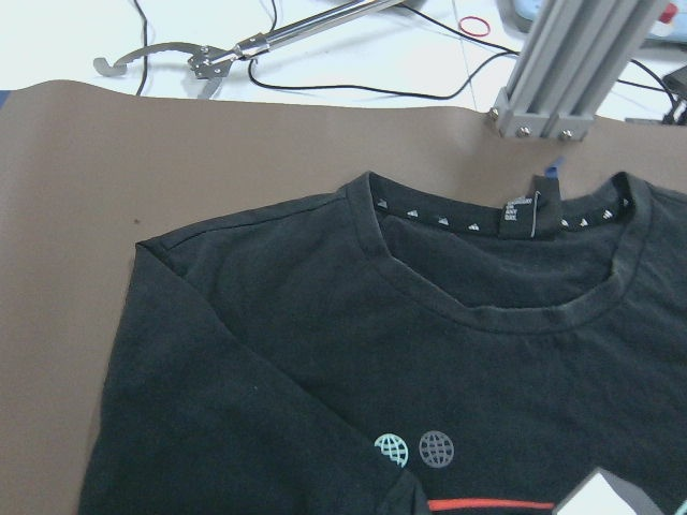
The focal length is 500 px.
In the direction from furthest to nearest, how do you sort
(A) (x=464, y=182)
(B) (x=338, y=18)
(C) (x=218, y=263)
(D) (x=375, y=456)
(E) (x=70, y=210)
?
(B) (x=338, y=18) > (A) (x=464, y=182) > (E) (x=70, y=210) > (C) (x=218, y=263) > (D) (x=375, y=456)

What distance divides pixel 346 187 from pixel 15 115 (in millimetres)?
243

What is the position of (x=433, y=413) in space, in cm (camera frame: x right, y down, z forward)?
(4.6, 7.9, 25.8)

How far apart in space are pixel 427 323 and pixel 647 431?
0.129 m

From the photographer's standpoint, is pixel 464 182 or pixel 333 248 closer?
pixel 333 248

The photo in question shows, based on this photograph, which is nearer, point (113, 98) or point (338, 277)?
point (338, 277)

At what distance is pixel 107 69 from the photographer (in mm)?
528

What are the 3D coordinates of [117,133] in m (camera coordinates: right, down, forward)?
(-0.160, -0.090, 0.352)

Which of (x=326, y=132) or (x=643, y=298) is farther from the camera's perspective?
(x=326, y=132)

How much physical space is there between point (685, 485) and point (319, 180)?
271 mm

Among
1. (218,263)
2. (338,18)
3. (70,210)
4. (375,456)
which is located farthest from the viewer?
(338,18)

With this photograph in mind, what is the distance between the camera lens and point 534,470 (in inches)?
9.84

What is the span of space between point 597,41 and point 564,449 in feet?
0.798

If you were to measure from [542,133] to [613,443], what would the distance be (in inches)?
8.63

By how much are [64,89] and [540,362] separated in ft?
1.218

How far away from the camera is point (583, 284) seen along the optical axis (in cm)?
30.6

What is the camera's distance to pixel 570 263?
31.4cm

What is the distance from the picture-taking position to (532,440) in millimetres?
257

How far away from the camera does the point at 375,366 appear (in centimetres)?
26.8

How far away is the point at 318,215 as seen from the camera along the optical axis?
1.031 ft

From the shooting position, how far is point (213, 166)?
0.343 meters

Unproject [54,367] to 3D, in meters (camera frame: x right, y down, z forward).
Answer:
(-0.151, 0.056, 0.260)

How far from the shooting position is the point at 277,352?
26.8cm
